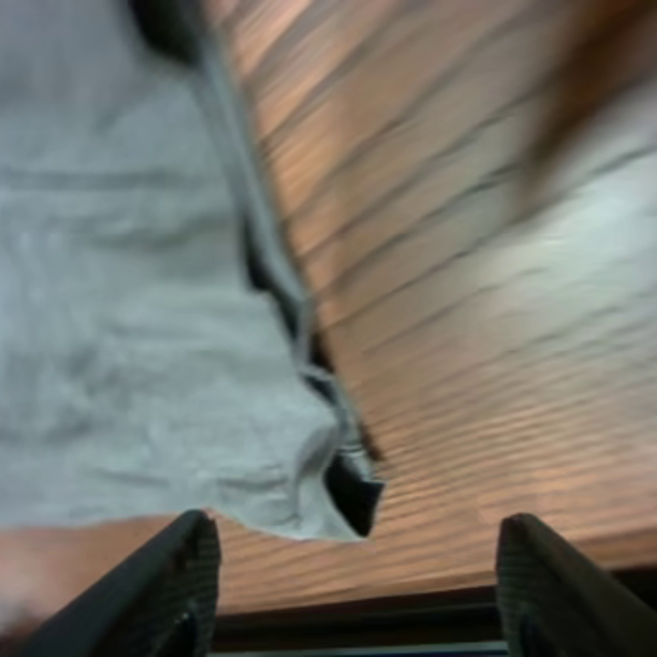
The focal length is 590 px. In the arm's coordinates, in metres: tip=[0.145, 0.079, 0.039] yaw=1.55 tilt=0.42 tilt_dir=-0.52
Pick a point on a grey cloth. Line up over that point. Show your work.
Grey cloth: at (39, 362)
Spot straight below the gripper: (407, 314)
Gap right in the image ≈ -0.111 m
Gap up in the image ≈ -0.044 m
Image right, in the arm's axes = (cos(yaw), sin(yaw)) = (cos(1.55), sin(1.55)) = (0.021, 1.000)
Image up, in the arm's axes = (-sin(yaw), cos(yaw)) = (-1.000, 0.021)
Move = gap right × image right + gap up × image up = -0.111 × (0.021, 1.000) + (-0.044) × (-1.000, 0.021) = (0.042, -0.112) m
Target = tip + move = (0.145, 0.079) + (0.042, -0.112) = (0.187, -0.033) m
Distance to move = √(0.042² + (-0.112)²) = 0.120 m
Lined up already (within 0.02 m)? 0.120 ≥ 0.02, so no
